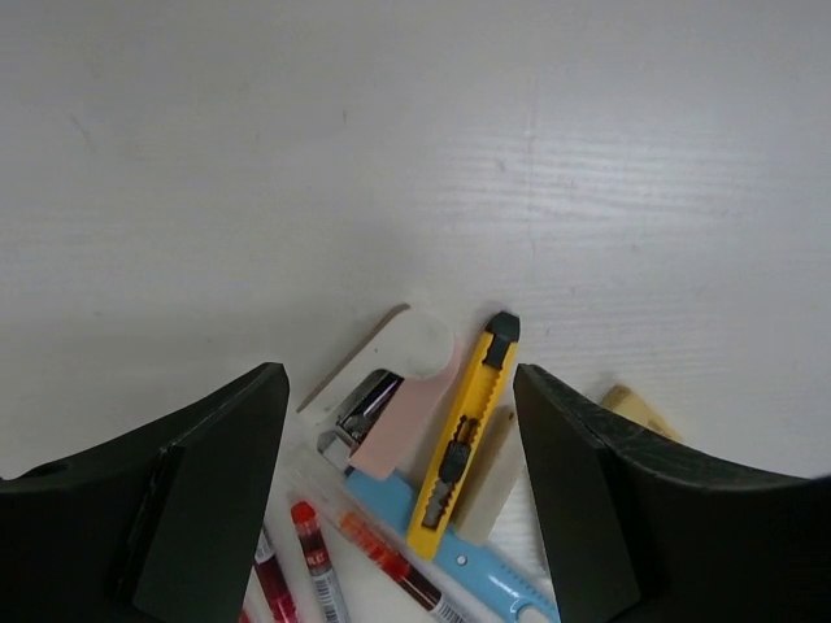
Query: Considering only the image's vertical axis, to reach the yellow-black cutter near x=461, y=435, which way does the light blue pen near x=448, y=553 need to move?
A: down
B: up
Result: B
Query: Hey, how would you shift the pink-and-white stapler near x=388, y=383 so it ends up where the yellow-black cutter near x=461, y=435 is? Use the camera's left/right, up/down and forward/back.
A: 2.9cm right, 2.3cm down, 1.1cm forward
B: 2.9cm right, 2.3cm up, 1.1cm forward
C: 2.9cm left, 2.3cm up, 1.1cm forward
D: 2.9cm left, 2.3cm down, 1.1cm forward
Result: A
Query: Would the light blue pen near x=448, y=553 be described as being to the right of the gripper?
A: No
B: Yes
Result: B
